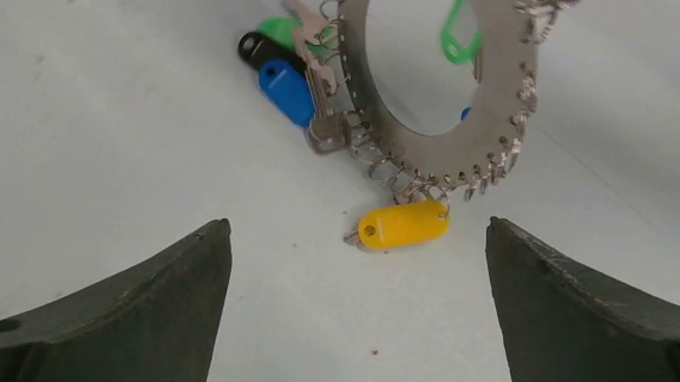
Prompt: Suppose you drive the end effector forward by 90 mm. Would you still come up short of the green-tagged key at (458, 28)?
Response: yep

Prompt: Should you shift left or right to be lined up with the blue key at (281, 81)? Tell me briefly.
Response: Left, judging by the image.

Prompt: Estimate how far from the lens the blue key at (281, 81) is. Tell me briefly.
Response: Its depth is about 296 mm.

